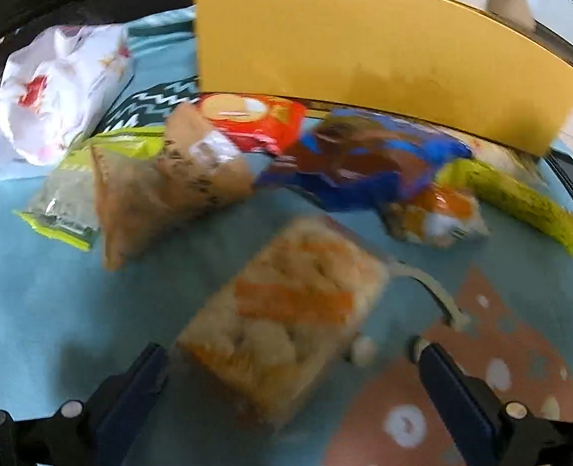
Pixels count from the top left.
Between the surface at (256, 465) and the surface at (294, 161), what's closest to the camera?
The surface at (256, 465).
Estimate depth: the white bag seen at (52, 89).
16.7 cm.
